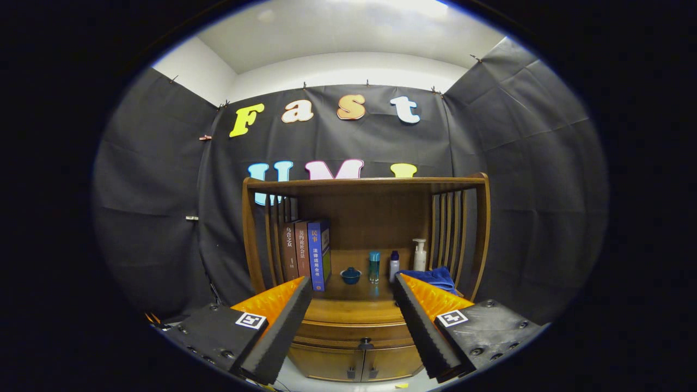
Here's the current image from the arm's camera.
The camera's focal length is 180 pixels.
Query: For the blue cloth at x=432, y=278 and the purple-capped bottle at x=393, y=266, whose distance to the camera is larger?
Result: the purple-capped bottle
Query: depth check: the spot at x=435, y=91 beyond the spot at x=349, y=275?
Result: yep
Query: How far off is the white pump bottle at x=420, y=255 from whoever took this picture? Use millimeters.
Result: 549 millimetres
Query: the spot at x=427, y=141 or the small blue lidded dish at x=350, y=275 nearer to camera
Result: the small blue lidded dish at x=350, y=275
